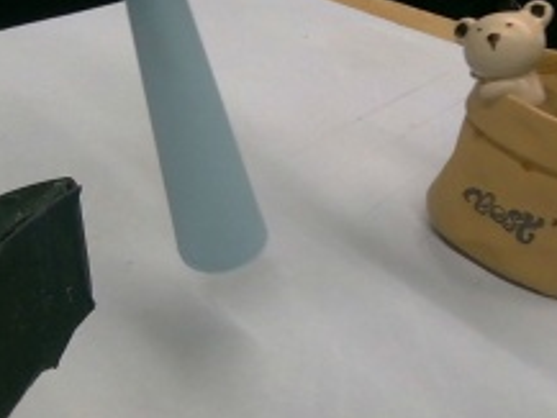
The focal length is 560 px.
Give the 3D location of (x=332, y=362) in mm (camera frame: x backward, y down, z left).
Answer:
(-197, 54, -19)

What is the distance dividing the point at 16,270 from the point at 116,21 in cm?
42.3

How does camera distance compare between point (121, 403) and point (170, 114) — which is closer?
point (170, 114)

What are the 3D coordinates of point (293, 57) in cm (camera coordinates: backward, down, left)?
(-40.2, -11.1, -1.2)

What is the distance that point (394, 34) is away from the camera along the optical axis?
44.4 cm

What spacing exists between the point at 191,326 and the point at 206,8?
346 mm

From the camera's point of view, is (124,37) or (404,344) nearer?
(404,344)

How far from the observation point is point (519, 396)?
186 millimetres

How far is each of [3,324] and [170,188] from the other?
0.11 metres

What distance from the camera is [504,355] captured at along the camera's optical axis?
0.20 meters

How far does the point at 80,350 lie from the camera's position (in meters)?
0.20

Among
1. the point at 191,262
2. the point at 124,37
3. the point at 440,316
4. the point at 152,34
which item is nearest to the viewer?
the point at 152,34

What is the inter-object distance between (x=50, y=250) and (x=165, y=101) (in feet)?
0.28

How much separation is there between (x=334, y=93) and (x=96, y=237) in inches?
7.13

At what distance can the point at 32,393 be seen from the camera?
0.19m

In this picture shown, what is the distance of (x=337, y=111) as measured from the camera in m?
0.34

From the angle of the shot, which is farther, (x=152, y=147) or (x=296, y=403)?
(x=152, y=147)

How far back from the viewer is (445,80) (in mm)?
377

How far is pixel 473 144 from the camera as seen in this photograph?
211mm

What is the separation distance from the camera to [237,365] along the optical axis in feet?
0.65

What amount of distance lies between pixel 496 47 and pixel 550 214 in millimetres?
63

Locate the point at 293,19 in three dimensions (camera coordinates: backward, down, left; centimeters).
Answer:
(-46.6, -16.1, -1.3)

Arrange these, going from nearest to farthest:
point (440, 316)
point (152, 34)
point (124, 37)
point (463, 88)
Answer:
point (152, 34) < point (440, 316) < point (463, 88) < point (124, 37)
